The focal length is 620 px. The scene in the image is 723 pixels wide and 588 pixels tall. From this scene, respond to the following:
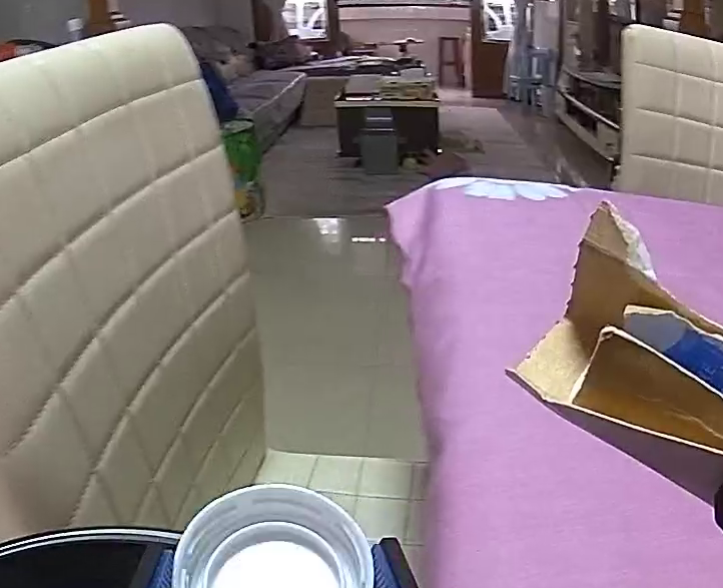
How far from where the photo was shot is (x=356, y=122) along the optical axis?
3.320 meters

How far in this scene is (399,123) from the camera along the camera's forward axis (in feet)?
10.782

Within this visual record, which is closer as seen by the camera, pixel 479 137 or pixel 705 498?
pixel 705 498

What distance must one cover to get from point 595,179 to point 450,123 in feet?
4.710

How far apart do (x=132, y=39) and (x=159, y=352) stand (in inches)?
10.24

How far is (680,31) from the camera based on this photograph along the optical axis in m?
1.807

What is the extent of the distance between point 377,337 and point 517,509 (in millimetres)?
1633

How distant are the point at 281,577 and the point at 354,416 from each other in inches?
57.46

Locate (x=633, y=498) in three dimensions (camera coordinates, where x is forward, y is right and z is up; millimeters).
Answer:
(254, 129, -88)

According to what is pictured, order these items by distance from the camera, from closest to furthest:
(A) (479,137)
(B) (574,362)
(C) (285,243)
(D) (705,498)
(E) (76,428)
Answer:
1. (D) (705,498)
2. (B) (574,362)
3. (E) (76,428)
4. (C) (285,243)
5. (A) (479,137)

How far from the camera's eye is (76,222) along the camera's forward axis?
0.355 metres

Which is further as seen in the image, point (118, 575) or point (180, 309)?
point (180, 309)

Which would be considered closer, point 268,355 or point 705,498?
point 705,498

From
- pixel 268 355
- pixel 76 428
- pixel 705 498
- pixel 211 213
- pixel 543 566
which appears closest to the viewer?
pixel 705 498

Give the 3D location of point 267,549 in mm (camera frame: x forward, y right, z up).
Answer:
(120, -19, -53)

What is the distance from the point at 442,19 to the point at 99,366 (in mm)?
5892

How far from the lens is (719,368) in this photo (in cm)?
12.1

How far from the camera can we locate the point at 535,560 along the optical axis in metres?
0.226

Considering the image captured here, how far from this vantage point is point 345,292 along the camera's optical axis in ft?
7.027

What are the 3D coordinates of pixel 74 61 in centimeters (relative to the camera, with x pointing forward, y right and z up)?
(38.4, -19.5, 17.4)

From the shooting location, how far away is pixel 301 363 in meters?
1.765

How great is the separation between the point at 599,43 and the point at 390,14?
2120mm

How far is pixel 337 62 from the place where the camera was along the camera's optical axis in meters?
5.041
